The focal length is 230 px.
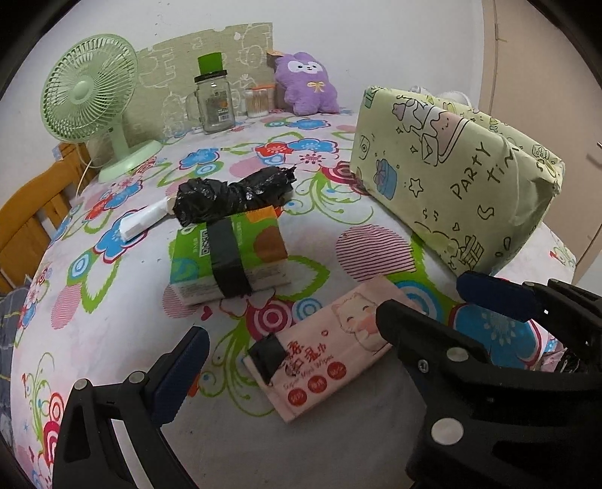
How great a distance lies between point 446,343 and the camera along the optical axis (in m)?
0.061

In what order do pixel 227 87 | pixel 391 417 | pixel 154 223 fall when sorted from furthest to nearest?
pixel 227 87 → pixel 154 223 → pixel 391 417

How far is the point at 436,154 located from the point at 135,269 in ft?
0.780

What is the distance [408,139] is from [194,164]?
0.950 ft

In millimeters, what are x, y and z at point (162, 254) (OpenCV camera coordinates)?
(-117, -7, 167)

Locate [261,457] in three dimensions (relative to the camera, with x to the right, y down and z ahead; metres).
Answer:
(-0.019, 0.088, 0.076)

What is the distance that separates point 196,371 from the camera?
87 mm

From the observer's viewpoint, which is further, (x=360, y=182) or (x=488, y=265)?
(x=360, y=182)

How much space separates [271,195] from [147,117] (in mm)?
545

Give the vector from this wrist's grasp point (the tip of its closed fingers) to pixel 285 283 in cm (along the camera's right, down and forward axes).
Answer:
(-1.0, -2.2, 0.9)

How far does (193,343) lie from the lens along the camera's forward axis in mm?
89

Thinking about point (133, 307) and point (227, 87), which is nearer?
point (133, 307)

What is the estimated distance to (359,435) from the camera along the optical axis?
8.2cm

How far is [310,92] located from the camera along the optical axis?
1.402 feet

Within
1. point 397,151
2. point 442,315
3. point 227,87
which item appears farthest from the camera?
point 227,87

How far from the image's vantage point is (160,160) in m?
0.340

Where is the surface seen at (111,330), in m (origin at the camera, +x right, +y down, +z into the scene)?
(-0.139, 0.049, 0.119)

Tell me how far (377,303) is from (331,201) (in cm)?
11.1

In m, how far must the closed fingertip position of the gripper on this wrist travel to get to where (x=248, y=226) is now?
0.069

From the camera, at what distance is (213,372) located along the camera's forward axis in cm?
10.5

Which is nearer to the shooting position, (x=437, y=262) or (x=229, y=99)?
(x=437, y=262)

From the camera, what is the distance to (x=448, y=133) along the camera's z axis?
0.320 feet

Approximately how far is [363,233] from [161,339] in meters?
0.160

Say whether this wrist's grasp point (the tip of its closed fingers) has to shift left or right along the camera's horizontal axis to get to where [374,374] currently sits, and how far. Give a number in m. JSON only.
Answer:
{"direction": "right", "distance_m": 0.036}

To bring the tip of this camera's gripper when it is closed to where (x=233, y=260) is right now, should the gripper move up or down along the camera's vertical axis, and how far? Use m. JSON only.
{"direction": "up", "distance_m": 0.036}

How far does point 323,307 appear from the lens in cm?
13.1

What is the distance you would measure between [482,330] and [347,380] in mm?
95
